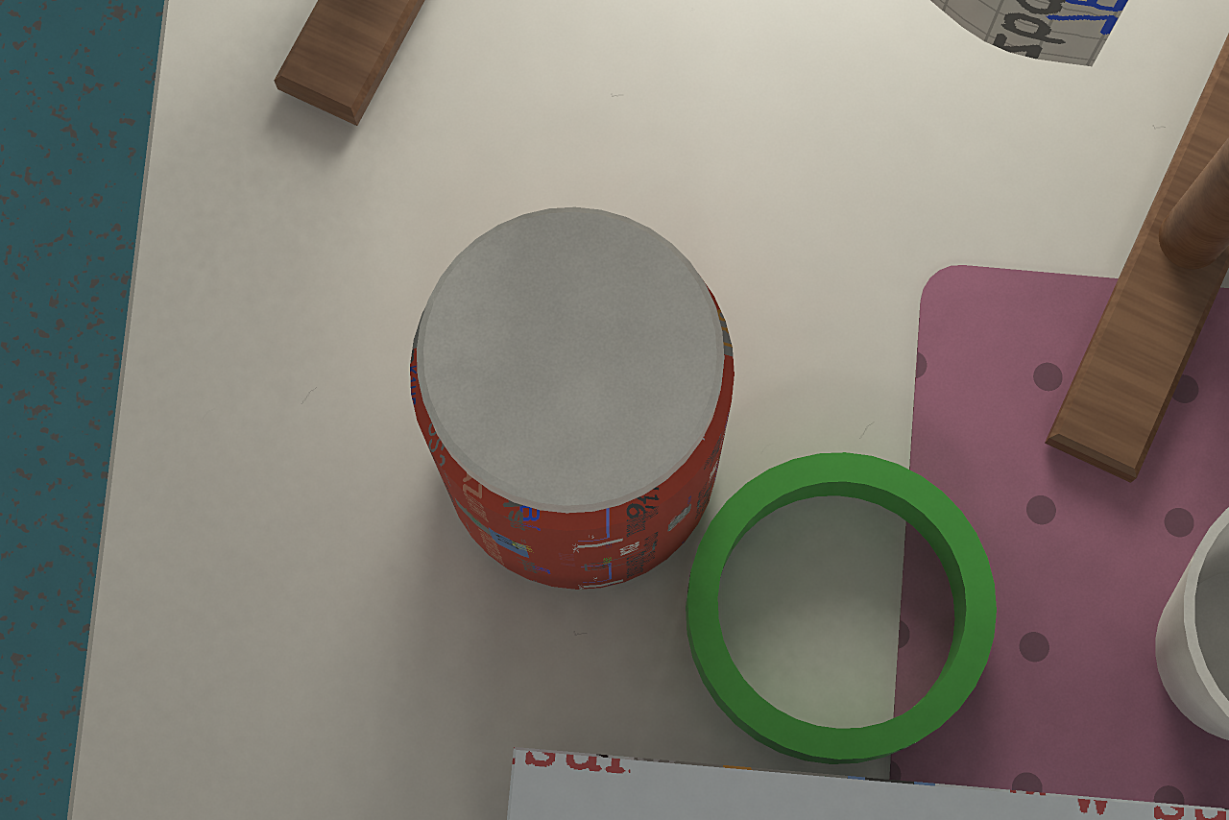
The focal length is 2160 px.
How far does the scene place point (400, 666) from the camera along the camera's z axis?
0.68m

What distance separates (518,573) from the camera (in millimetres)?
683

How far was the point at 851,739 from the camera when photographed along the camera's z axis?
0.65 m

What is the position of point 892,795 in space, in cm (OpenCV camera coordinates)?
(7.7, 10.7, 59.8)

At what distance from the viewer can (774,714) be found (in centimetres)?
65.4

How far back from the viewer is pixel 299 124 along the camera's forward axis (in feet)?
2.38

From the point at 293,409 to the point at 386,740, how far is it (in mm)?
112

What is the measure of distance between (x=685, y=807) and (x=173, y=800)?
0.578ft

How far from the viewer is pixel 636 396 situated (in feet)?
1.85

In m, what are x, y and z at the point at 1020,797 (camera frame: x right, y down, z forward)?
(0.112, 0.107, 0.597)

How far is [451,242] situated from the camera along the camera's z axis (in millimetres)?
715

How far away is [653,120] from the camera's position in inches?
28.52

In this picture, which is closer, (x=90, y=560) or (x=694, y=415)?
(x=694, y=415)

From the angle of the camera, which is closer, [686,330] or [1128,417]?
[686,330]

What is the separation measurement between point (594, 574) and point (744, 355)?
3.84 inches

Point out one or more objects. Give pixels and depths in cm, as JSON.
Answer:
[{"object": "jar", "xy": [574, 395], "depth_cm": 56.3}]

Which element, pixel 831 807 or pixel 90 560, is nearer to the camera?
pixel 831 807

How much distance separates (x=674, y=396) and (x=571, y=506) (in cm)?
3.9
